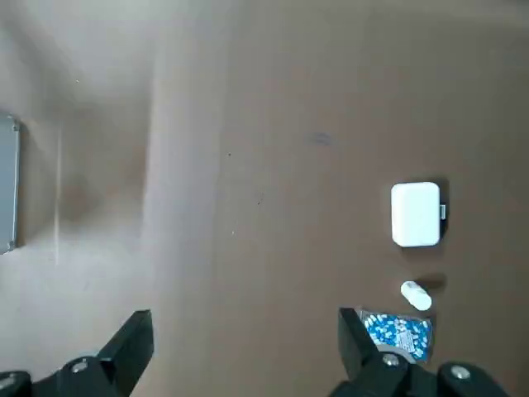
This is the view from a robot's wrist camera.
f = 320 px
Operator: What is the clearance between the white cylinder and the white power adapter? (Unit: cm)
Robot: 7.3 centimetres
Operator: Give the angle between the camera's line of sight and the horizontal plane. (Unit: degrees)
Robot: 83 degrees
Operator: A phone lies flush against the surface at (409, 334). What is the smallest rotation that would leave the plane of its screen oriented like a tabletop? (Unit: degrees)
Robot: 6 degrees
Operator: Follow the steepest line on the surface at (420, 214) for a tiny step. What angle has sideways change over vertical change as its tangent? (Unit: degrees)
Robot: 89 degrees
